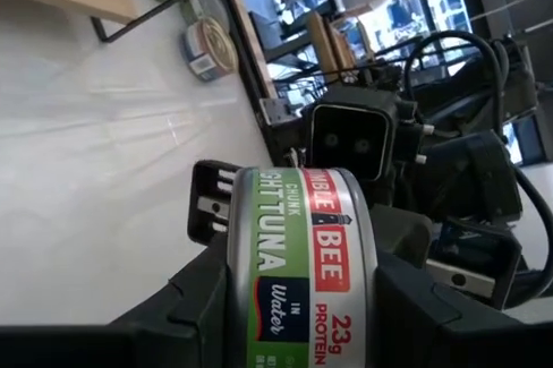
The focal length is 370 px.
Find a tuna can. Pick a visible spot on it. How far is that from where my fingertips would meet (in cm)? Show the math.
Where the fingertips would meet: pixel (287, 254), depth ≈ 11.0 cm
Tuna can: pixel (206, 43), depth ≈ 47.7 cm
Ahead = object depth − fingertip depth = 47.7 − 11.0 = 36.7 cm
Right of the fingertips ≈ -7.1 cm
Down from the fingertips ≈ -21.1 cm
Straight-line distance = √(ahead² + right² + down²) = √(36.7² + (-7.1)² + (-21.1)²) = 42.9 cm
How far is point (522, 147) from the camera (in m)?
3.774
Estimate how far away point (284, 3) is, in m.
3.552
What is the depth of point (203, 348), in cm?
6.4
